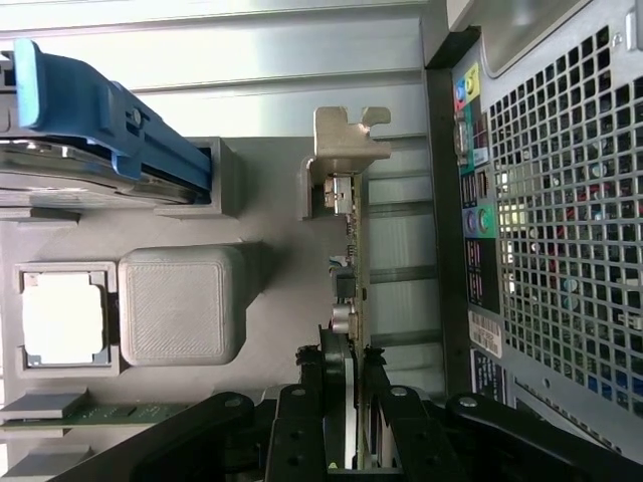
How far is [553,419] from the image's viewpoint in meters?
0.176

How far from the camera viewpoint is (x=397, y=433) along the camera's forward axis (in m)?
0.083

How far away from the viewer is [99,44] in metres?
0.235

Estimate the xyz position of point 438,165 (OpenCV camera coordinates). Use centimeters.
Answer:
(6.6, -4.5, 22.1)

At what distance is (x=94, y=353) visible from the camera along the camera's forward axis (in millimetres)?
220

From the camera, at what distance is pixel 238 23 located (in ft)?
0.771

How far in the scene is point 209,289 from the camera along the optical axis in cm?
9.4

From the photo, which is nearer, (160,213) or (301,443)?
(301,443)

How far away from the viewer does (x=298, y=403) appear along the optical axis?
10.1 centimetres

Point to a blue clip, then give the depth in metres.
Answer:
[111,110], 0.091 metres

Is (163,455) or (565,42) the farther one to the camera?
(565,42)

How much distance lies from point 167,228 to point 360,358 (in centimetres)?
14.2

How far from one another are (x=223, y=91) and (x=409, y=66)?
113 mm

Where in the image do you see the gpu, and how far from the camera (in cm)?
(353, 271), 16.5 cm

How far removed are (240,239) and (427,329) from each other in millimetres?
126

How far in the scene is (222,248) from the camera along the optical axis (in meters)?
0.099

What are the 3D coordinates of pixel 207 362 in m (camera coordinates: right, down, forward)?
(-0.027, 0.028, 0.096)

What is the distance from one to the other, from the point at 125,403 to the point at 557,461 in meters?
0.232
